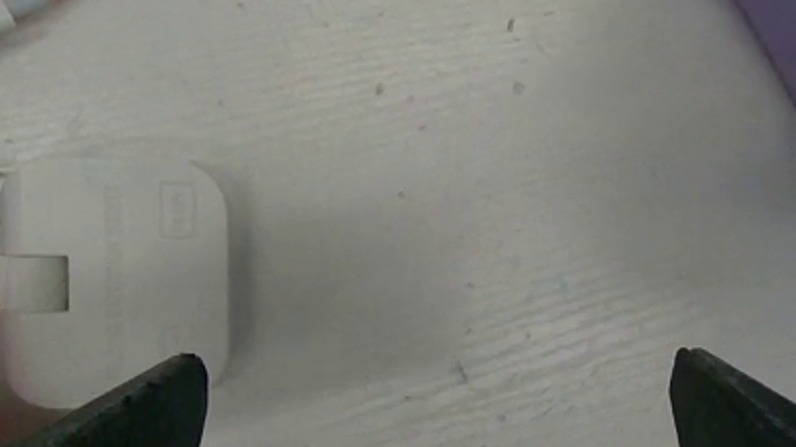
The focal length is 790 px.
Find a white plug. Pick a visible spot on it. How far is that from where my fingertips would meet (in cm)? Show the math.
Where the fingertips would meet: pixel (440, 363), depth ≈ 14.8 cm
White plug: pixel (112, 240), depth ≈ 20.9 cm
Forward = object depth − fingertip depth = 20.9 − 14.8 = 6.1 cm
Right of the fingertips ≈ -9.0 cm
Down from the fingertips ≈ -2.2 cm
Straight-line distance = √(forward² + right² + down²) = √(6.1² + (-9.0)² + (-2.2)²) = 11.1 cm
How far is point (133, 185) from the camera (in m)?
0.20
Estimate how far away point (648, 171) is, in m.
0.25
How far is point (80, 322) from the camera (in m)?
0.21
